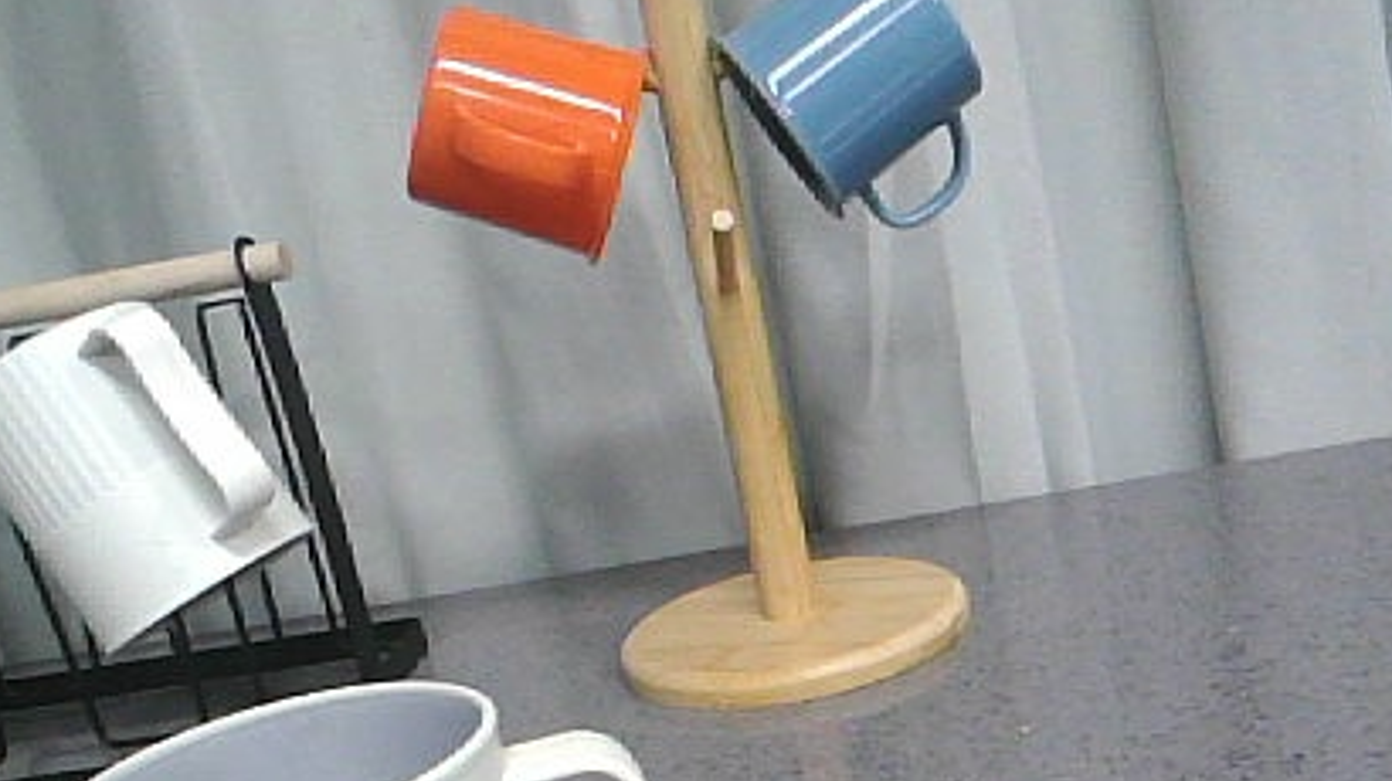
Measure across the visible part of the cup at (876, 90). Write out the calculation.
Real size ≈ 7.2 cm
Edge pixels: (787, 155), (961, 30)
Size in pixels = √((961 - 787)² + (155 - 30)²) = 214 px
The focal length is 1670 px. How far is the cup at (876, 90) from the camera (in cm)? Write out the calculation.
Depth = focal length × real size / size in pixels = 1670 × 7.2 / 214 = 56.2 cm
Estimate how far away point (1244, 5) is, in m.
0.696
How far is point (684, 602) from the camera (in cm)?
67.0
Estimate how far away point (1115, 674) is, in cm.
55.0
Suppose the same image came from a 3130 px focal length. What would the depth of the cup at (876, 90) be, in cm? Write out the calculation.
Depth = focal length × real size / size in pixels = 3130 × 7.2 / 214 = 105.3 cm
